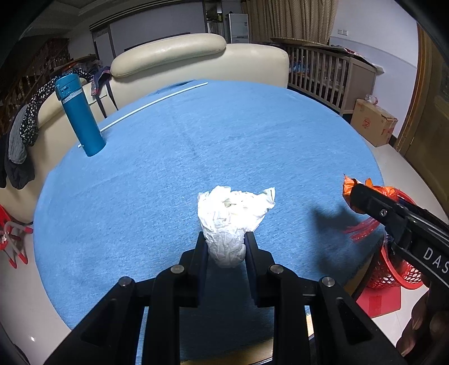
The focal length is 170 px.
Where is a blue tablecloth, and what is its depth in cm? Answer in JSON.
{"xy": [196, 146], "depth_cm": 29.4}
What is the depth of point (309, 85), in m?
1.67
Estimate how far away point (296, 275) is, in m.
0.07
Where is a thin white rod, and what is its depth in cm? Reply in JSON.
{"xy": [154, 102], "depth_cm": 50.5}
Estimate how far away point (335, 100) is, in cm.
143.3
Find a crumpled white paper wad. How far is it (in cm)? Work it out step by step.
Position in the image: (233, 216)
Endpoints: (236, 191), (236, 265)
Apparent size = 265 - 191 = 74 px
Real size ~ 5.2 cm
Distance from the camera = focal length * real size / apparent size = 170 * 5.2 / 74 = 11.9 cm
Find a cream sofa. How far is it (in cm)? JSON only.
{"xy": [196, 59], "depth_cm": 55.3}
